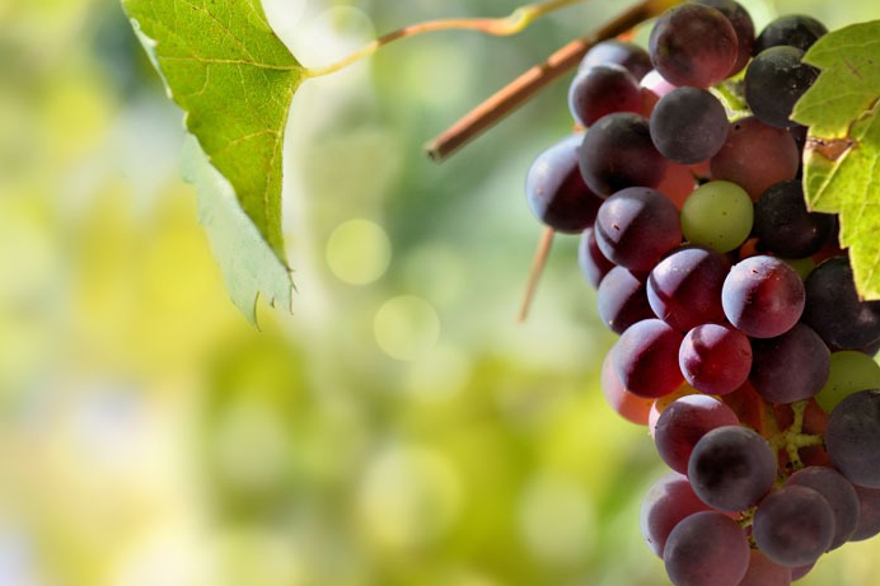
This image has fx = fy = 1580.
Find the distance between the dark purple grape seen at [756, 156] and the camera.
~276 millimetres.
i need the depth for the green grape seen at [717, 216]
~275 millimetres.
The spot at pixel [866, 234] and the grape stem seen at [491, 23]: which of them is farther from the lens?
The grape stem seen at [491, 23].
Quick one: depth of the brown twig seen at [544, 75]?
~314 millimetres.
